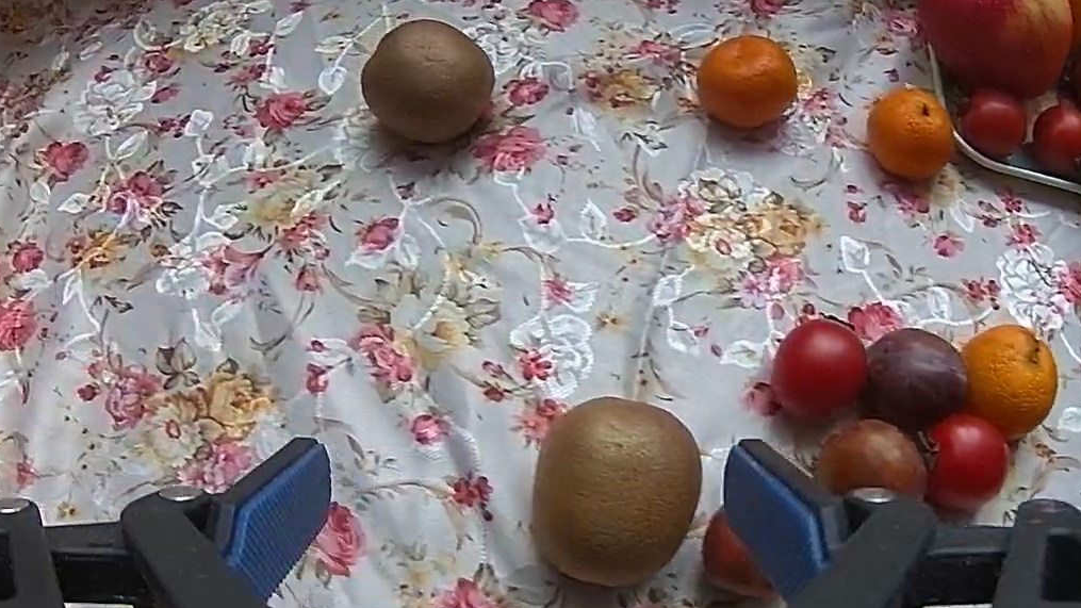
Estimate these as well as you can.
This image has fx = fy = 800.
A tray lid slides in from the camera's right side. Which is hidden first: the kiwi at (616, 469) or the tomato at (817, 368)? The tomato
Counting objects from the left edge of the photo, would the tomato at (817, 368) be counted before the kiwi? No
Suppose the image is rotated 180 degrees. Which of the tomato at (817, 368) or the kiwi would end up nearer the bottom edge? The tomato
